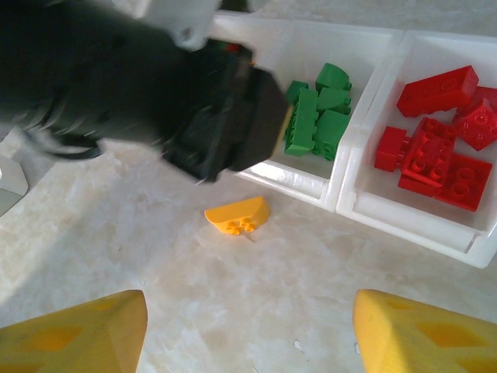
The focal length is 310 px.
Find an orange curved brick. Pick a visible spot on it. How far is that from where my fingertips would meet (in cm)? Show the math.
Where the fingertips would meet: at (250, 305), depth ≈ 9.3 cm
Orange curved brick: at (238, 215), depth ≈ 30.6 cm
Forward = object depth - fingertip depth = 30.6 - 9.3 = 21.3 cm
Right of the fingertips ≈ -1.1 cm
Down from the fingertips ≈ -0.9 cm
Total distance = √(forward² + right² + down²) = √(21.3² + (-1.1)² + (-0.9)²) = 21.3 cm
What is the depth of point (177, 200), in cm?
37.7
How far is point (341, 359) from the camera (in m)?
0.25
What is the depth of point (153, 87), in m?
0.13
